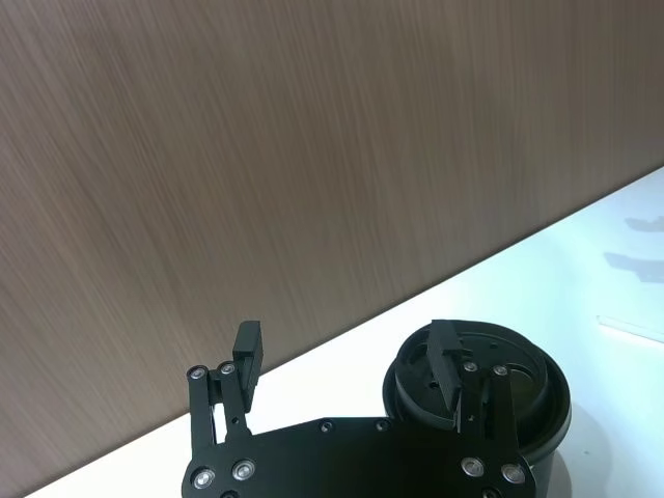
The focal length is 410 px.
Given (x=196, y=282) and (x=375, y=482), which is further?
(x=196, y=282)

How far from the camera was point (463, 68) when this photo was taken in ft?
1.306

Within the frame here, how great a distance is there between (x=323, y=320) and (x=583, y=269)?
10.91 inches

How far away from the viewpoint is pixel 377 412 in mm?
330

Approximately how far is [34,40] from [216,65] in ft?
0.371

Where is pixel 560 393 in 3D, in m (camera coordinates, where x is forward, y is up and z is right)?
(0.182, -0.064, 0.103)

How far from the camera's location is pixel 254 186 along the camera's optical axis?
0.347m

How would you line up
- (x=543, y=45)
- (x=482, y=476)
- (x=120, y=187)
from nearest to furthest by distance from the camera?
(x=482, y=476) → (x=120, y=187) → (x=543, y=45)

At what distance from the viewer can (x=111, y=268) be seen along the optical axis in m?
0.318

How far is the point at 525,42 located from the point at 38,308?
0.509 m

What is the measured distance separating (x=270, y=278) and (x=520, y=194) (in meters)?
0.316

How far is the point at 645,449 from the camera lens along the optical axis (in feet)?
0.809

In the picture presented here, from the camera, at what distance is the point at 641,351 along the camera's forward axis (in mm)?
313

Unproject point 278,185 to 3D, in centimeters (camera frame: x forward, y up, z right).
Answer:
(35.5, 5.7, -4.6)

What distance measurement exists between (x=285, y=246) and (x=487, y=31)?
288 mm

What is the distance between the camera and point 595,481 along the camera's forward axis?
23.8 cm

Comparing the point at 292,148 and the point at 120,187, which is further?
the point at 292,148

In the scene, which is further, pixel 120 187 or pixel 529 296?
pixel 529 296

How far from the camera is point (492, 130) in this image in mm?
437

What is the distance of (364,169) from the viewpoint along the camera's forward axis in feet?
1.267

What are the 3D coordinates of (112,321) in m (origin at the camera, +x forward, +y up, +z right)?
(0.330, -0.057, -0.178)

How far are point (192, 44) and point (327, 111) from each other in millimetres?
118

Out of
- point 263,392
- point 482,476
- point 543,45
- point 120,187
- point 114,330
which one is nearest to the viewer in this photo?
point 482,476
